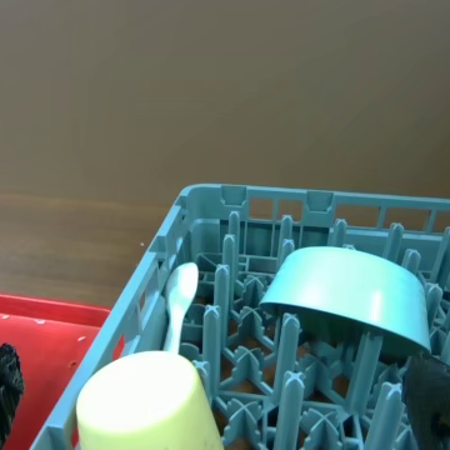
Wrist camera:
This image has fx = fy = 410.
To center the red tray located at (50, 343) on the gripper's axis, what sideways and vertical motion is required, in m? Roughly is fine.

0.15 meters to the left; 0.18 meters down.

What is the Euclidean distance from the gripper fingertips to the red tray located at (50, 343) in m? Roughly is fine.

0.32 meters.

